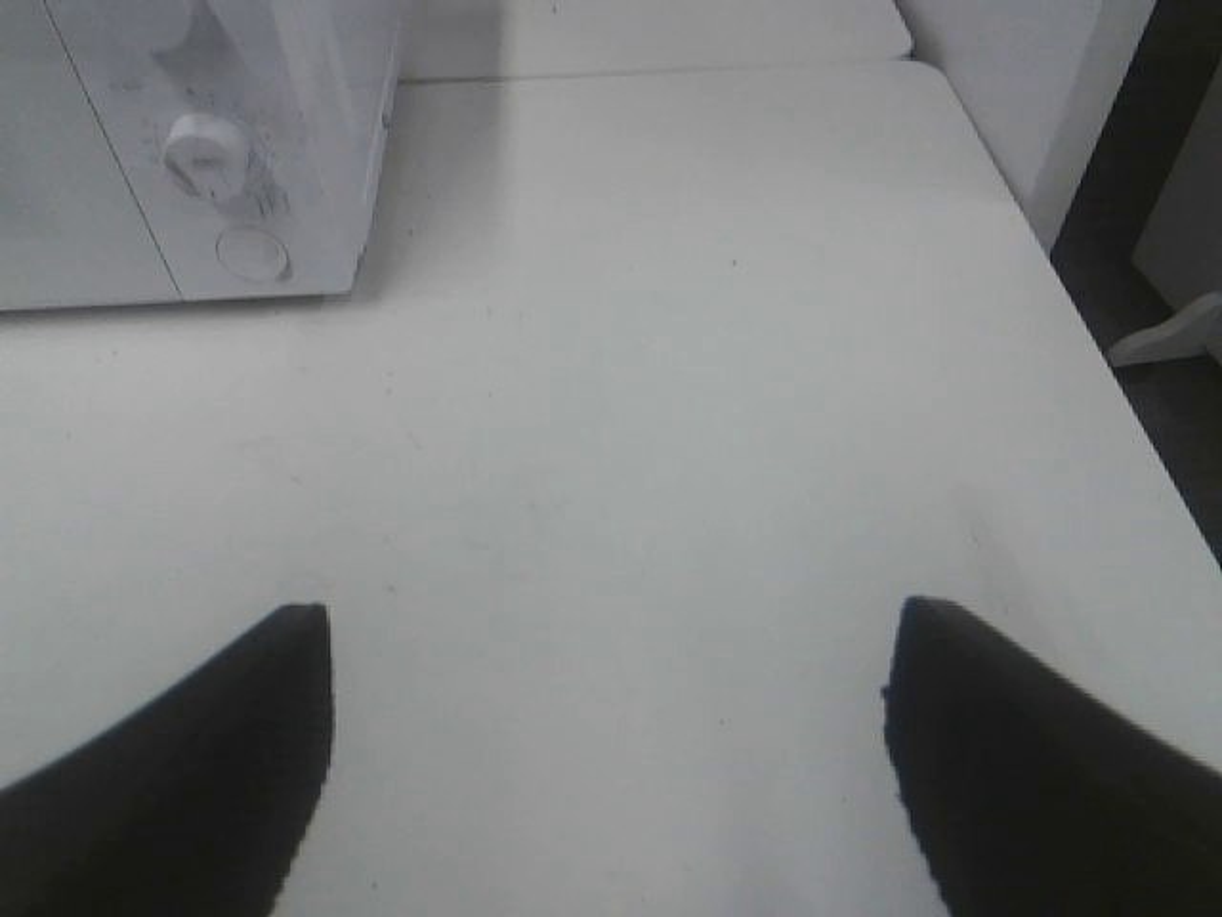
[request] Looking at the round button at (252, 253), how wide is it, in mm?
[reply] about 36 millimeters
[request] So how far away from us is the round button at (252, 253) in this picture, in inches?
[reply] about 19.7 inches
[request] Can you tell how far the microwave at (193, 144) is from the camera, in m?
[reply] about 0.433 meters
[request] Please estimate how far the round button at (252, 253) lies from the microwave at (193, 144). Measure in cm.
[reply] about 7.6 centimeters
